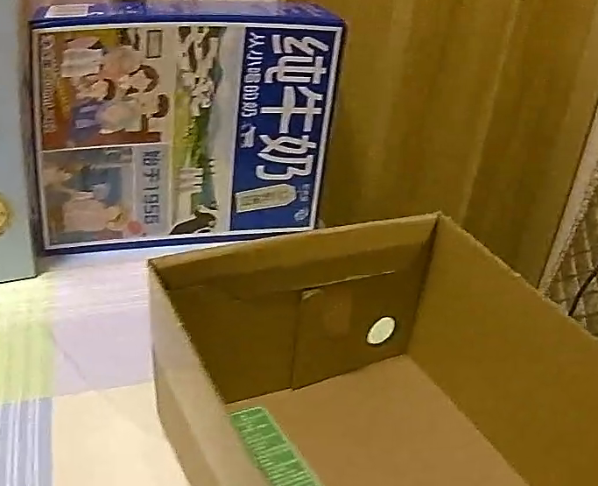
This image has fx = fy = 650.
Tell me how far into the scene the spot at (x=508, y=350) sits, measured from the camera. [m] 0.413 m.
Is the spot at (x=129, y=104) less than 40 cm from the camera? No.
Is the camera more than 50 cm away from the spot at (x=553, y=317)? No.
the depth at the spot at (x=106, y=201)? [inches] 23.4 in.
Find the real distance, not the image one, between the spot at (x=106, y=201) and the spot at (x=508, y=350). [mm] 382 mm.
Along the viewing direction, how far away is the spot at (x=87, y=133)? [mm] 558 mm.
